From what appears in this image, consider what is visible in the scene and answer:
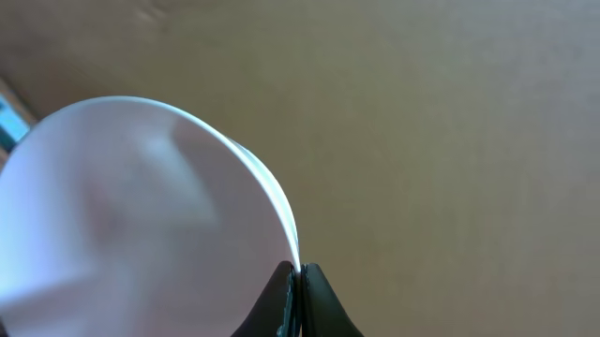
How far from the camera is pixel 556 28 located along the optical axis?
0.645ft

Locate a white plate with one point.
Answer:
(141, 215)

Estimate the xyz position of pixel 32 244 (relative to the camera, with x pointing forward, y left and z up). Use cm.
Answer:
(12.2, 10.8, -3.2)

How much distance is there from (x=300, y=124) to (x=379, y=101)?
0.206ft

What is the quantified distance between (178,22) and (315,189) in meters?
0.172

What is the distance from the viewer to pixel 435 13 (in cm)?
19.3

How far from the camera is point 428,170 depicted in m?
0.265

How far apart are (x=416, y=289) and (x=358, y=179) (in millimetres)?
190

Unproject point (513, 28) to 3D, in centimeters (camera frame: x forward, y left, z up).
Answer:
(19.7, -14.1, 9.1)

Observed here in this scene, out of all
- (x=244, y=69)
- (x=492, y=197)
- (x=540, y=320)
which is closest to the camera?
(x=244, y=69)

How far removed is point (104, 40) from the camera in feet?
0.699

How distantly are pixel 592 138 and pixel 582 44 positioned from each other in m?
0.085

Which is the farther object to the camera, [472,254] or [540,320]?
[540,320]

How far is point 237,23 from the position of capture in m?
0.202

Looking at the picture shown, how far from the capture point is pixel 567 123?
0.235 meters

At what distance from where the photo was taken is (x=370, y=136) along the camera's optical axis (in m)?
0.247

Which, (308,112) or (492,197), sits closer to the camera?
(308,112)

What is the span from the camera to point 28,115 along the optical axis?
0.238m
